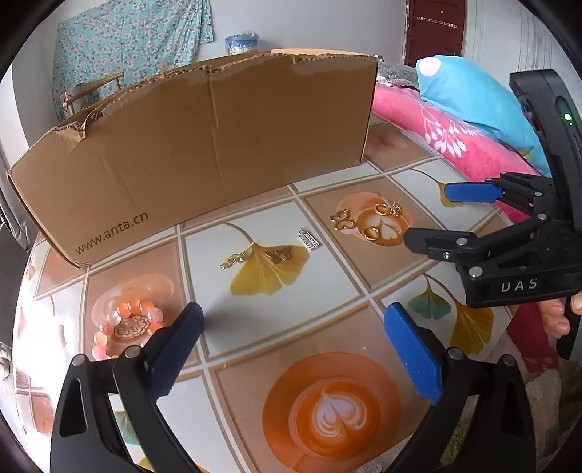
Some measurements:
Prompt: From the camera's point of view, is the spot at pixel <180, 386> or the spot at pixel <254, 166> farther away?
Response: spot at pixel <254, 166>

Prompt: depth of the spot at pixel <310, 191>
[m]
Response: 0.175

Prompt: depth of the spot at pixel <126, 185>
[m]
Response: 0.111

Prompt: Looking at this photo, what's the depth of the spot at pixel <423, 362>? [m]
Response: 0.063

